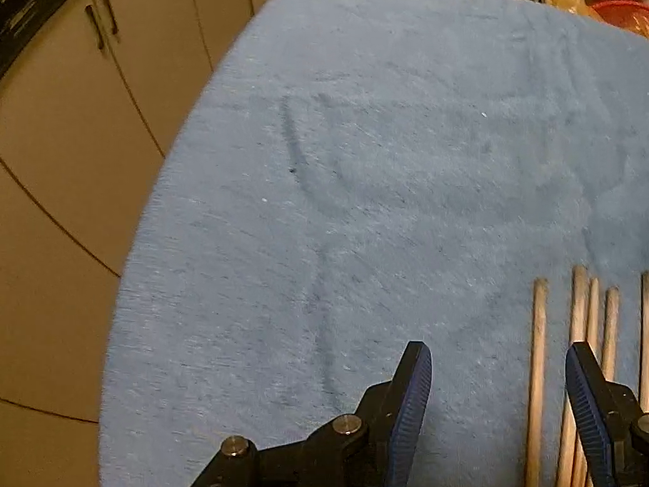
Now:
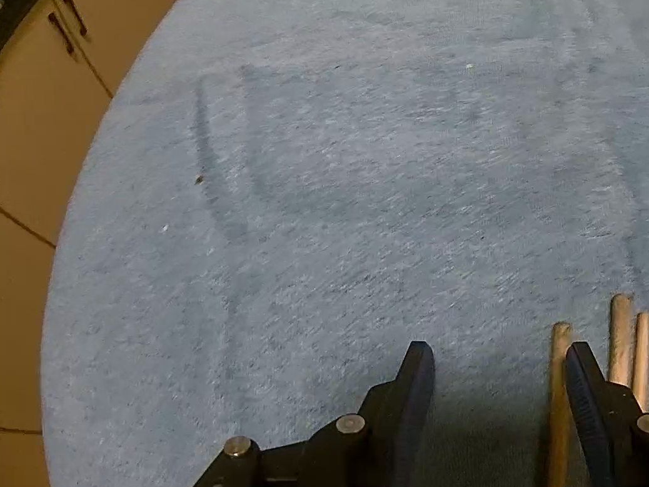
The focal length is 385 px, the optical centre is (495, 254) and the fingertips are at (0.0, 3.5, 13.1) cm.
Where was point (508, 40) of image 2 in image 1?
[511, 97]
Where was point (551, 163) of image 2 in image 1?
[537, 183]
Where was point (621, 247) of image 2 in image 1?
[580, 237]
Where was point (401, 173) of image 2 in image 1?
[442, 181]
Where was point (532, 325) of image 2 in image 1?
[521, 279]
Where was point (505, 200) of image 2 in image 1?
[507, 203]
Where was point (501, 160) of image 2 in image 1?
[504, 179]
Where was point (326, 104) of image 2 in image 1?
[387, 132]
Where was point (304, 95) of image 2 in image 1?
[370, 123]
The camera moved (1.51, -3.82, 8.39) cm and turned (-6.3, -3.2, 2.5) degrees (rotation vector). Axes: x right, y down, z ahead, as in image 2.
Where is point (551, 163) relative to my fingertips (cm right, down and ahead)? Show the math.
Same point in image 1: (537, 183)
Lens distortion: small
With the camera's turn undone = (537, 183) rotated by (6.3, 3.2, -2.5) degrees = (556, 135)
Parallax in y = 135 - 163 = -28 px
Pixels from centre = 135 - 254 = -119 px
Depth = (focal length * move down - pixels from centre * move ahead) / parallax = (385 * (-3.82) - (-119) * 8.39) / (-28) = (-1470.7 - (-998.41)) / (-28) = -472.29 / (-28) = 16.9 cm
Right of the camera ≈ 2.6 cm
Down from the camera ≈ -4.1 cm
Offset = (right, down, depth) - fingertips = (2.6, -4.1, 16.9) - (0.0, 3.5, 13.1) = (2.6, -7.6, 3.8) cm
Between the fingers? no
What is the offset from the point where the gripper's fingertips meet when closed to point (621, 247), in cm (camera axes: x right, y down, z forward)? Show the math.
Same point in image 1: (580, 237)
Lens distortion: small
With the camera's turn undone = (580, 237) rotated by (6.3, 3.2, -2.5) degrees = (602, 189)
Parallax in y = 189 - 247 = -58 px
Pixels from centre = 189 - 254 = -65 px
Depth = (focal length * move down - pixels from centre * move ahead) / parallax = (385 * (-3.82) - (-65) * 8.39) / (-58) = (-1470.7 - (-545.35)) / (-58) = -925.35 / (-58) = 16.0 cm
Right of the camera ≈ 5.4 cm
Down from the camera ≈ -0.3 cm
Offset = (right, down, depth) - fingertips = (5.4, -0.3, 16.0) - (0.0, 3.5, 13.1) = (5.4, -3.8, 2.9) cm
Between the fingers? no
